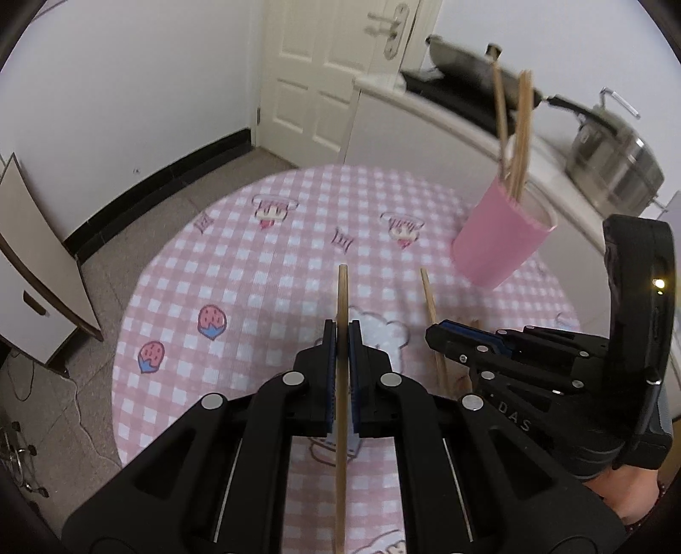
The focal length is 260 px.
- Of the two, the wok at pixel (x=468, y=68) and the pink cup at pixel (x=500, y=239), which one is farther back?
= wok
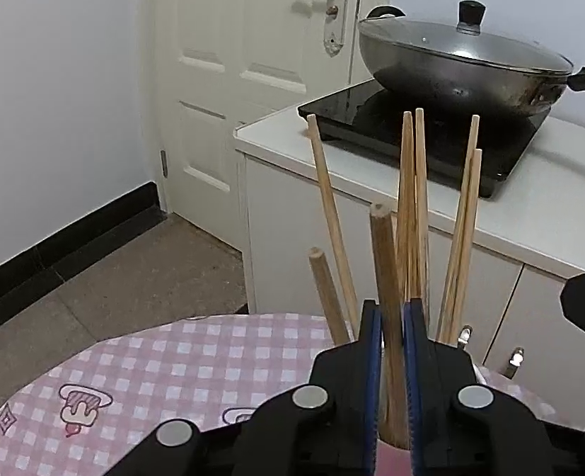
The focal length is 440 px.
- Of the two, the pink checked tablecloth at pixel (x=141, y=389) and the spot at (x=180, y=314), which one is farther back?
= spot at (x=180, y=314)
